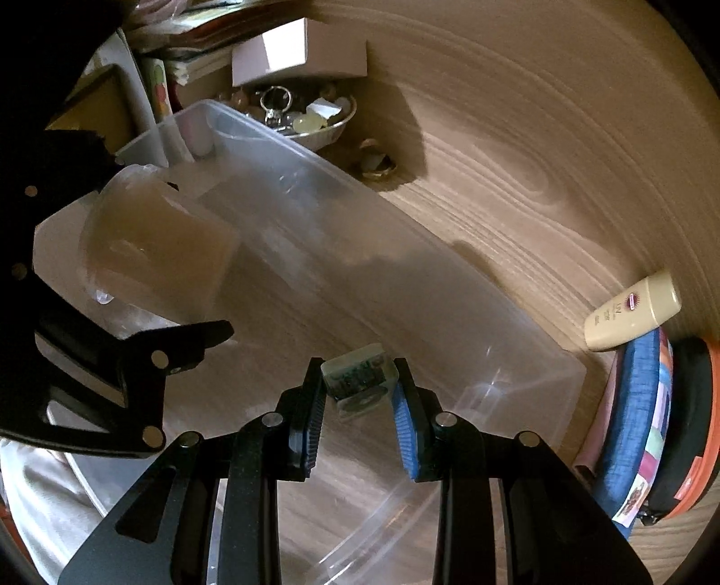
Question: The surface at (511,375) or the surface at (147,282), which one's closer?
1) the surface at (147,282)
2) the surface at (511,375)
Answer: 1)

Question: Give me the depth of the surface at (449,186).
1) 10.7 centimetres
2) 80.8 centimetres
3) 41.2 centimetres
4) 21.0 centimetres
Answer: 4)

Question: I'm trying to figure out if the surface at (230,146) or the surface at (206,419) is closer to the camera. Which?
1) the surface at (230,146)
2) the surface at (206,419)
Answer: 2)

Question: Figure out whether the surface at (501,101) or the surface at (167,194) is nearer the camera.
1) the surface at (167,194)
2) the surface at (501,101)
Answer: 1)

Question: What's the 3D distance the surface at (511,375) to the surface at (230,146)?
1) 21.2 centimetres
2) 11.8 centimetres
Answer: 1)

